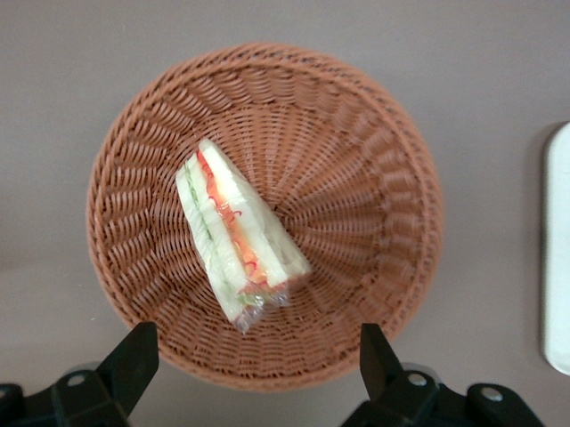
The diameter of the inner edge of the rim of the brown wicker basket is 10.8 inches.
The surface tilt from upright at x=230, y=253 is 45°.
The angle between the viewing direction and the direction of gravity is 10°.
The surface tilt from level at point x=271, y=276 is 22°.
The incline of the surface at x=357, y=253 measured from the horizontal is 4°.
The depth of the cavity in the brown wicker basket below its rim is 1.7 inches.
